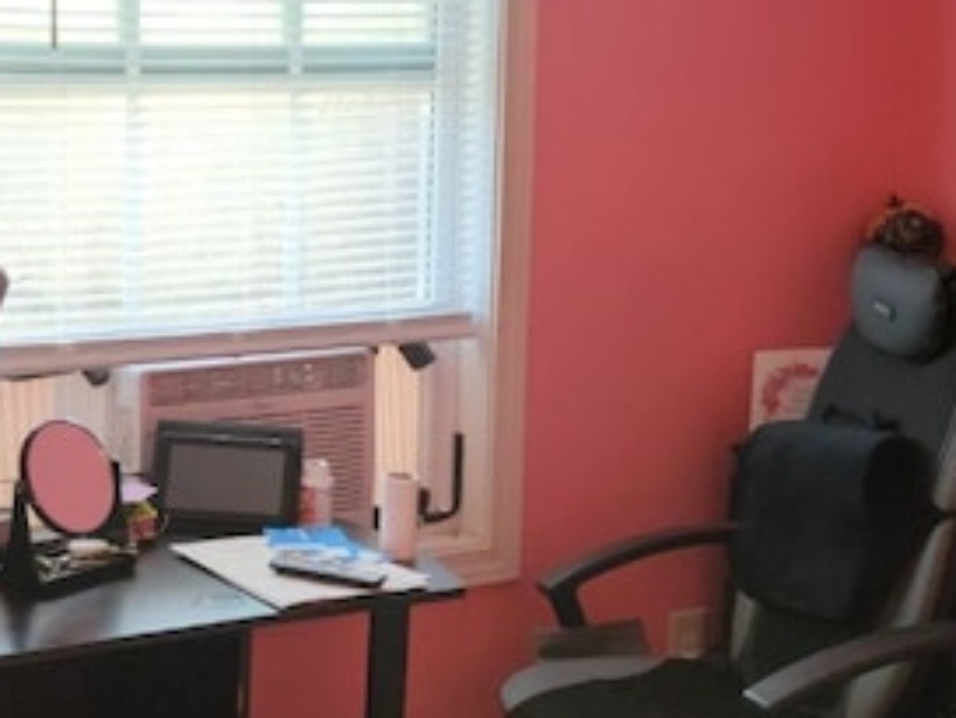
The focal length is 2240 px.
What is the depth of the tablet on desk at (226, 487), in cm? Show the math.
Opposite edges: (149, 479), (302, 479)
True span ≈ 22.0 cm
Span in the image = 302 − 149 = 153 px
Distance = focal length × true span ÷ span in the image = 2240 × 22.0 ÷ 153 = 322.1 cm
